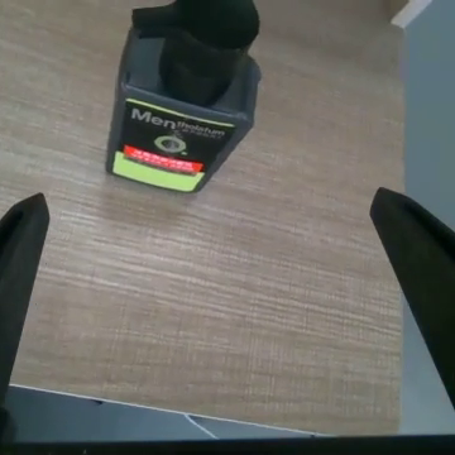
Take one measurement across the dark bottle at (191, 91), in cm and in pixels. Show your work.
True size: about 5.9 cm
Edges: (118, 81), (254, 101)
Size in pixels = sqrt((254 - 118)^2 + (101 - 81)^2) = 137 px
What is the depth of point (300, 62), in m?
0.333
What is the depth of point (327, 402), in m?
0.262
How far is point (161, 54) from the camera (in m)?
0.165
